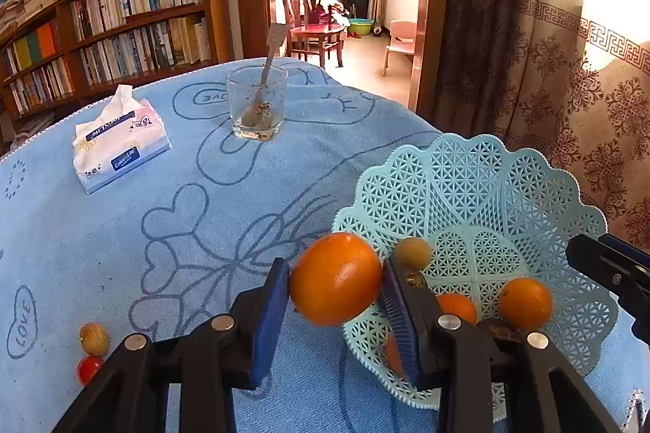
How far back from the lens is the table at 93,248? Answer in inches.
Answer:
Looks like 9 inches.
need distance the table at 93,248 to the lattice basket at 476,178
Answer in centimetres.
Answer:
~36 centimetres
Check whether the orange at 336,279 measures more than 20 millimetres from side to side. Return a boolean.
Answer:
True
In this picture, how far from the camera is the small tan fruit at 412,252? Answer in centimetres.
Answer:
About 21 centimetres from the camera.
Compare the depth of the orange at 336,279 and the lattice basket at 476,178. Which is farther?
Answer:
The lattice basket is further away.
